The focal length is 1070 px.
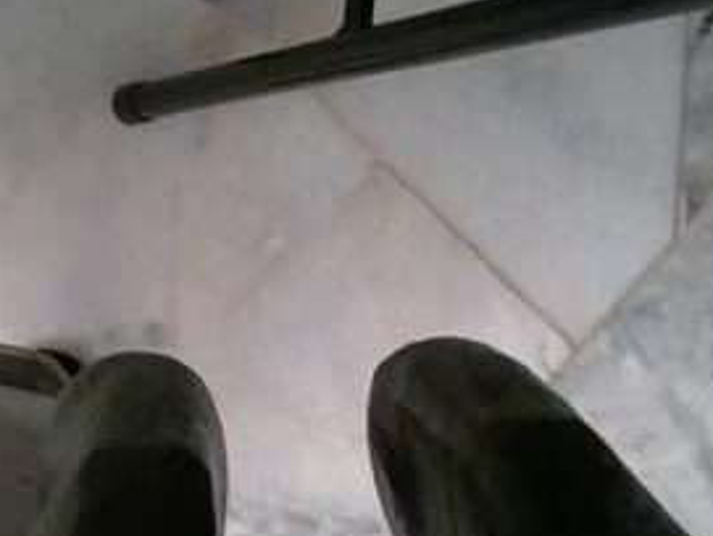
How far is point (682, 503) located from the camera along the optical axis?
2.316ft

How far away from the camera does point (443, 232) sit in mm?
670

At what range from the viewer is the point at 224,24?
25.14 inches

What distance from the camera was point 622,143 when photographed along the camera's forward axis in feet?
2.296

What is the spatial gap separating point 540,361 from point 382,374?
59.3 cm

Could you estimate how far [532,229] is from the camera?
2.245 feet

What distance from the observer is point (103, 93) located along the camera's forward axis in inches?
24.48

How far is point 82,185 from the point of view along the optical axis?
0.617m

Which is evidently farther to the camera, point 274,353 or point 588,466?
point 274,353

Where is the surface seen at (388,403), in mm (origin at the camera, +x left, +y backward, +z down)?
(-3, -98, 12)

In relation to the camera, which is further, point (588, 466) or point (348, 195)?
point (348, 195)

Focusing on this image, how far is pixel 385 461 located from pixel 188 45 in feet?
1.849

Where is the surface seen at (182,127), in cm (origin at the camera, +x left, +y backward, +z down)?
(10.3, -63.3, -8.3)

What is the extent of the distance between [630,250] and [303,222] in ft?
0.673

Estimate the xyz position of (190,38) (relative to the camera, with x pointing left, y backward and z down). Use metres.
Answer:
(0.099, -0.634, -0.136)

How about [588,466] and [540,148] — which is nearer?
[588,466]

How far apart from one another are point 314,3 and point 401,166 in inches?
4.30

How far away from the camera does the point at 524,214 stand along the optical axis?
68.3cm

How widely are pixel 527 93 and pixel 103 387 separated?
2.028ft

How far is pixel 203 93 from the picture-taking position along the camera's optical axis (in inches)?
22.61

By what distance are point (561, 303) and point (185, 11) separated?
289 mm
